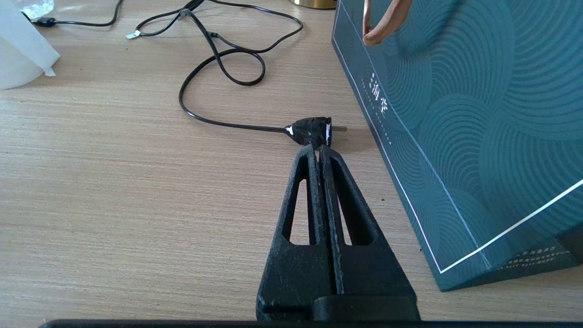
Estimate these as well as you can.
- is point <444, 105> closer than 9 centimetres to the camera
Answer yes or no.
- No.
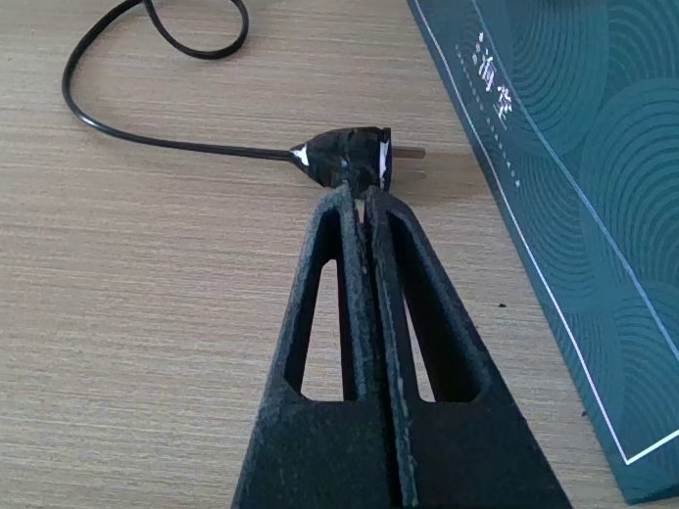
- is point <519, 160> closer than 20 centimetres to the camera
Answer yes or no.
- No.
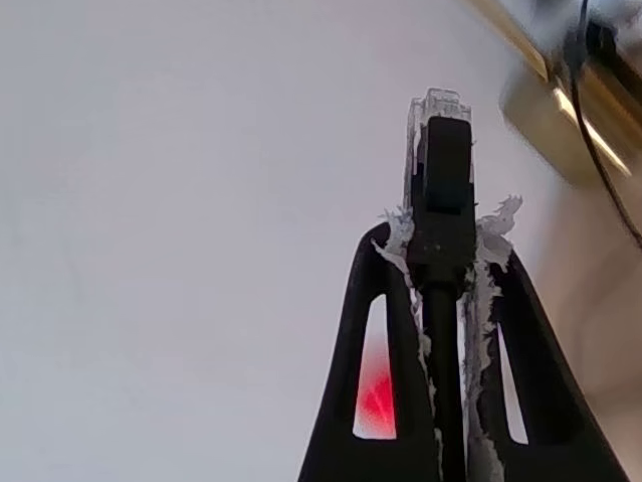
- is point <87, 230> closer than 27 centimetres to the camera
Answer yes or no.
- No.
